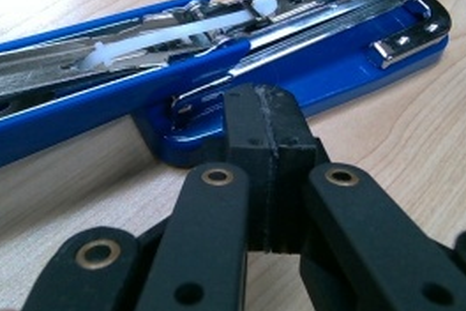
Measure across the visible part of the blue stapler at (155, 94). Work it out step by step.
True size: about 4.7 cm
Opposite edges: (128, 12), (179, 164)
Apparent size = sqrt((179 - 128)^2 + (164 - 12)^2) = 160 px
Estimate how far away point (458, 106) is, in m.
0.15
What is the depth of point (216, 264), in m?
0.05
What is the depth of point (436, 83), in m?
0.15
